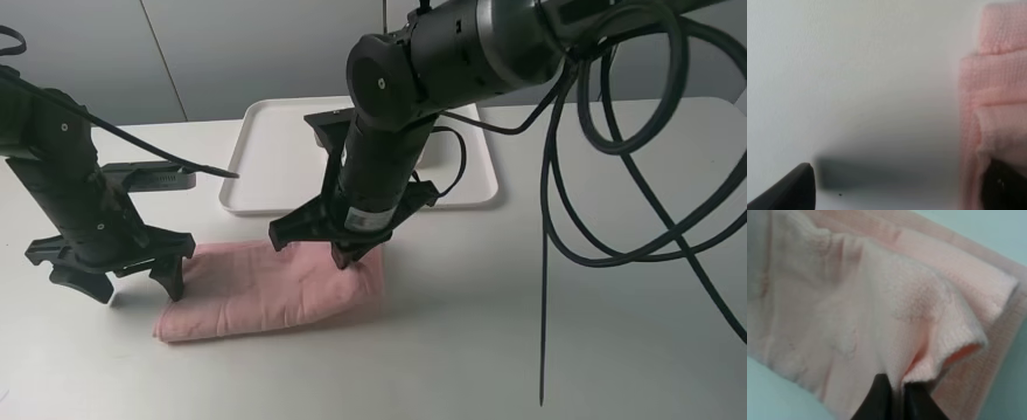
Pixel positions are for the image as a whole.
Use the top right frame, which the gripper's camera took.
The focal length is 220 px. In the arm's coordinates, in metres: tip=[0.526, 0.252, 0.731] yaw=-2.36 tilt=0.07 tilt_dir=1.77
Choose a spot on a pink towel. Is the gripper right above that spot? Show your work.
Pink towel: at (996, 87)
Spot straight below the gripper: (896, 160)
Offset right in the image: about 0.047 m
Offset up in the image: about 0.045 m
Image right, in the arm's axes = (cos(yaw), sin(yaw)) = (cos(-2.36), sin(-2.36)) = (-0.710, -0.704)
Image up, in the arm's axes = (-sin(yaw), cos(yaw)) = (0.704, -0.710)
Move = offset right * image right + offset up * image up = 0.047 * (-0.710, -0.704) + 0.045 * (0.704, -0.710) = (-0.002, -0.065) m
Goal = tip + move = (0.526, 0.252) + (-0.002, -0.065) = (0.524, 0.187) m
Distance to move = sqrt((-0.002)^2 + (-0.065)^2) = 0.065 m
Lined up (within 0.02 m)? 0.065 >= 0.02, so no
